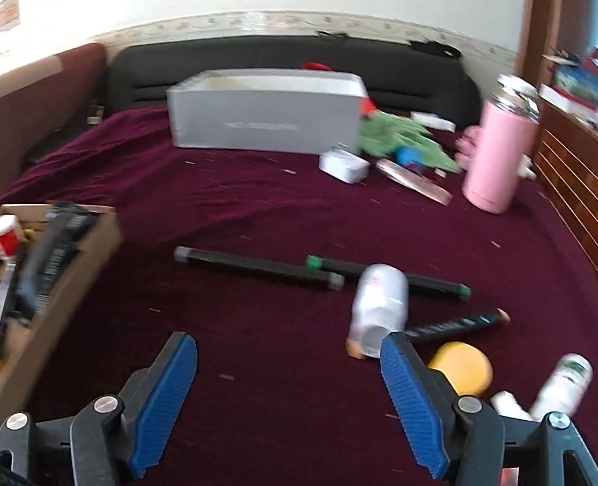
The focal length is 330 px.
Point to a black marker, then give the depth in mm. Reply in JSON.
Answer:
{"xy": [460, 323], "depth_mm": 233}

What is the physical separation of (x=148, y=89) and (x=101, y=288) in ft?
4.697

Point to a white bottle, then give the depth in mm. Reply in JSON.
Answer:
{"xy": [379, 310], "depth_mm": 211}

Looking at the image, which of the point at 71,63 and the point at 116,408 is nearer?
the point at 116,408

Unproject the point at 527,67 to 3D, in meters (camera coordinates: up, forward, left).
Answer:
(0.812, 1.099, -1.050)

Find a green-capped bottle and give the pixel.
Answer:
[565,383]

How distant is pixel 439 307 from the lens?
265mm

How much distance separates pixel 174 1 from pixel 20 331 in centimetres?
174.5

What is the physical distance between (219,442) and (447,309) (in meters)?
0.208

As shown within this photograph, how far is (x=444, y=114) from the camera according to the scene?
1.303 meters

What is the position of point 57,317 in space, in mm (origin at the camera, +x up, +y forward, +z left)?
(-57, 207, 189)

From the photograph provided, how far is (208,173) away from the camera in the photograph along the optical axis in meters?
0.422

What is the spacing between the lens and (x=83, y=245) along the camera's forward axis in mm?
247

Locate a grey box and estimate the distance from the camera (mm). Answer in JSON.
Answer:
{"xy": [268, 116], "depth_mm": 438}

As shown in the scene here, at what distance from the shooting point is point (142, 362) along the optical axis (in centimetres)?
21.0

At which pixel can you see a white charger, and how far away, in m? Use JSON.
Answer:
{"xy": [344, 164], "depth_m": 0.410}

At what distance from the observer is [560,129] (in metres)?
0.882

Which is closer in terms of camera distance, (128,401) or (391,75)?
(128,401)

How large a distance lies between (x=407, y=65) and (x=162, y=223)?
4.420 ft

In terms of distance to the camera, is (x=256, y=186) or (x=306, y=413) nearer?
(x=306, y=413)

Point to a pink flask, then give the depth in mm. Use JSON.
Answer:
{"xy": [500, 153], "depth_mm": 345}

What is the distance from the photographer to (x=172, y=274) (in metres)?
0.281

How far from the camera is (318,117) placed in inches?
17.02
